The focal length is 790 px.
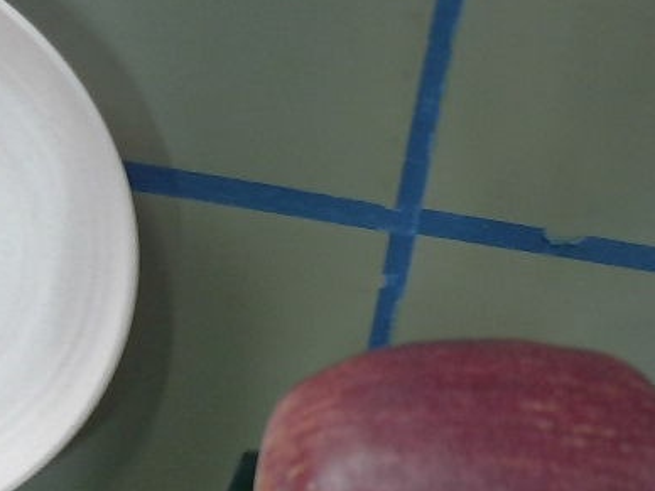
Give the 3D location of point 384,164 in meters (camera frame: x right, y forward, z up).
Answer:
(0.021, 0.292, 0.030)

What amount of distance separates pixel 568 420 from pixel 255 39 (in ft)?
0.676

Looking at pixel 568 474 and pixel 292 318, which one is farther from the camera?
pixel 292 318

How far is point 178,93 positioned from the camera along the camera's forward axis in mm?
285

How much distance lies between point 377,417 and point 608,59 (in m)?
0.221

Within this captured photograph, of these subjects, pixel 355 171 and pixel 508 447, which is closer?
pixel 508 447

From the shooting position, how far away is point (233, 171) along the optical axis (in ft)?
0.948

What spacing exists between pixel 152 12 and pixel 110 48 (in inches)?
0.74

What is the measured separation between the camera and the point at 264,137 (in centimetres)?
28.8

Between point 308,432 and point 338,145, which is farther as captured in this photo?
point 338,145

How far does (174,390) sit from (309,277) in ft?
0.215

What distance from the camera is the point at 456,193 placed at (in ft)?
0.965

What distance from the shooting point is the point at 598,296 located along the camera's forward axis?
0.989ft

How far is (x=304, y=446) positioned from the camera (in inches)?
4.71

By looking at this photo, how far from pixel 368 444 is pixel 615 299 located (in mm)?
217

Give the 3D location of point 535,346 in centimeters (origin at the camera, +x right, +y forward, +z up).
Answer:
(3.5, 13.1, -1.7)

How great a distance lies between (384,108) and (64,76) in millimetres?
106

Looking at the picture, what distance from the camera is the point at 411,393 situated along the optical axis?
0.119m

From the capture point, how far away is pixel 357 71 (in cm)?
28.7

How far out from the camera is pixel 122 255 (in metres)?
0.268

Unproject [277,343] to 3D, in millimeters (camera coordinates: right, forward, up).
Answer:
(-19, 297, -37)
